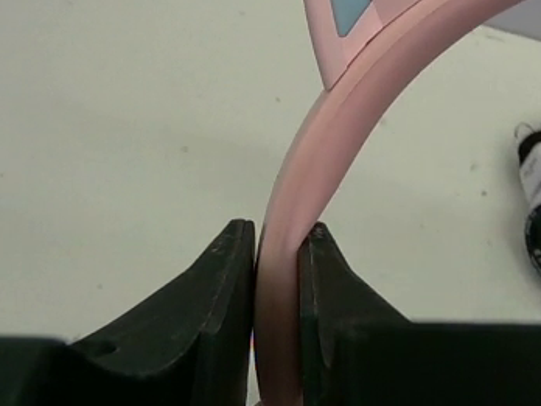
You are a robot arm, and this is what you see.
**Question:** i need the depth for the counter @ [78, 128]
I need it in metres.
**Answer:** 0.509

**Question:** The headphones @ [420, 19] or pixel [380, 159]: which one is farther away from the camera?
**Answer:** pixel [380, 159]

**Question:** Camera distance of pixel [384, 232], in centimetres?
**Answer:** 49.2

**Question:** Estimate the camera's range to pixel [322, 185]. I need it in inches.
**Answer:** 5.0

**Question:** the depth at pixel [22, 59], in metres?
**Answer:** 0.535

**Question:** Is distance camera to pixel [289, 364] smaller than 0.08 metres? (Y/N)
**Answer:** N

